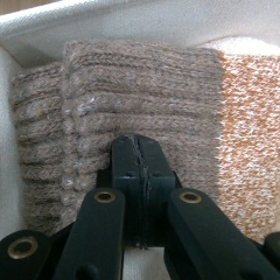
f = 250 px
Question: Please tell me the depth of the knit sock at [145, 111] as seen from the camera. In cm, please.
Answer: Approximately 11.2cm.

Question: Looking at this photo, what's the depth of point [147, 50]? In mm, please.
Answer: The depth is 122mm.

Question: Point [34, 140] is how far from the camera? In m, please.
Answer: Maybe 0.097m.

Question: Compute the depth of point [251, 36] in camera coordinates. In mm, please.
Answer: Depth: 144mm.

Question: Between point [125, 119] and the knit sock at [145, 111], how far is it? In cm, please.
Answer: 1.1cm or so.

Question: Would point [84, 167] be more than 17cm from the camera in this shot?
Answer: no

